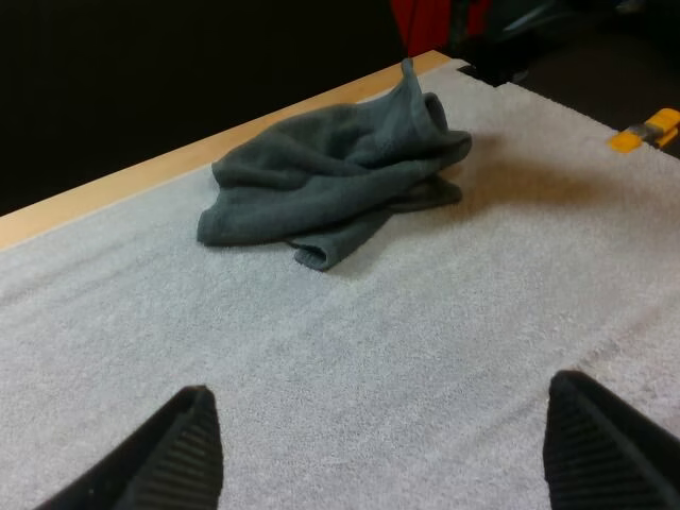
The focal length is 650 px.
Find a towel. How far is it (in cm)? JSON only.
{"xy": [340, 175], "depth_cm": 66.0}
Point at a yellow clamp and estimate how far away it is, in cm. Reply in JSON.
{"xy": [645, 130], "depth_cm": 73.0}
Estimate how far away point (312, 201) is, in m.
0.616
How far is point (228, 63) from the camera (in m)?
0.916
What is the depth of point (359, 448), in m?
0.450
